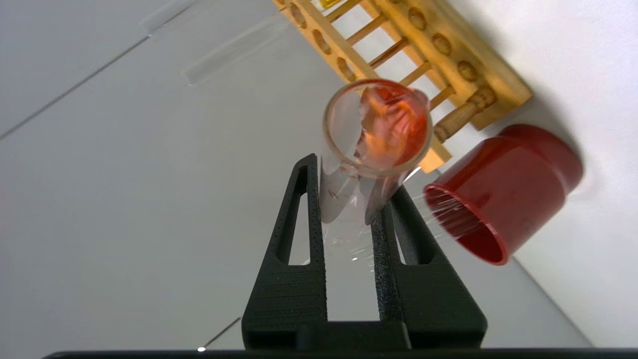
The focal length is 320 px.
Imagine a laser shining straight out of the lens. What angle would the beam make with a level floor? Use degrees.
6
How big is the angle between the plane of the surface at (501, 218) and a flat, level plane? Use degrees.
82
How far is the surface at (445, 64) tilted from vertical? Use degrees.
88
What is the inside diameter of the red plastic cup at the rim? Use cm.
7.4
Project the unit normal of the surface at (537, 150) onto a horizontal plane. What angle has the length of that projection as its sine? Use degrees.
85
